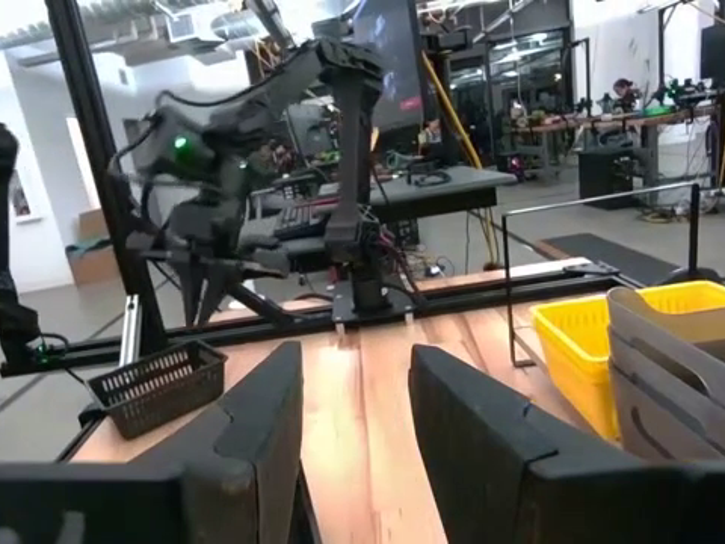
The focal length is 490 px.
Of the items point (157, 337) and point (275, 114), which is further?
point (157, 337)

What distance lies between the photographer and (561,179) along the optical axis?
4.55 meters

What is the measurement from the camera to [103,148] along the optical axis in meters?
0.69

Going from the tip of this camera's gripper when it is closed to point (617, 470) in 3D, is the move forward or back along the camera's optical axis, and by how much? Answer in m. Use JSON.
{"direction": "back", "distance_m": 0.065}

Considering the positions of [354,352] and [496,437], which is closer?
[496,437]

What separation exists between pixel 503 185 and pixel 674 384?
35.92 inches

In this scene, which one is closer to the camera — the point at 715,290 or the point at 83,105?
the point at 715,290

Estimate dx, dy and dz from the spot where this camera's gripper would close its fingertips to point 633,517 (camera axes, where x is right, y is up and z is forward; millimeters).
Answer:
(23, -2, -67)

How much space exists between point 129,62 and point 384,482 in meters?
4.92

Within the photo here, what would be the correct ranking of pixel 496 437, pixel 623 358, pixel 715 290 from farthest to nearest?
pixel 715 290
pixel 623 358
pixel 496 437

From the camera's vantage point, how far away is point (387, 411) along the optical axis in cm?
53.4

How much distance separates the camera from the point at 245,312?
894mm

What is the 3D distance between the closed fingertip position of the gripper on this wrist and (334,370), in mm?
548

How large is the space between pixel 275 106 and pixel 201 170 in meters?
0.14

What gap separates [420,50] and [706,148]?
3392 millimetres

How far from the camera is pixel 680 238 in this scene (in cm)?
311.3

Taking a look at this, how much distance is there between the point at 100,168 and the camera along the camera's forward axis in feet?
2.29

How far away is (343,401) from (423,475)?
15.8 cm

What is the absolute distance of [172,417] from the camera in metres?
0.57

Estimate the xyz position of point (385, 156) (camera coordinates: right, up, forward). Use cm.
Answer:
(6.5, 34.2, 146.2)

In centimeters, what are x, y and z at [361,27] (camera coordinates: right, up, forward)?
(-0.5, 67.5, 135.5)

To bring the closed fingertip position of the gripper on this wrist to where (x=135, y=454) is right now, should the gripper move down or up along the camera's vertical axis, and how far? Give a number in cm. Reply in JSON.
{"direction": "down", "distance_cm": 18.1}

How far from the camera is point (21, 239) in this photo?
428.1 cm

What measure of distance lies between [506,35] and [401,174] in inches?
144.39

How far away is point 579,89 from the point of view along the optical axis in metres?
4.43

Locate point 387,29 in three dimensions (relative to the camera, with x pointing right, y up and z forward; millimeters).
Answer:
(58, 595, 1209)

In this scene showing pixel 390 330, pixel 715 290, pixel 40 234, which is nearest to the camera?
pixel 715 290
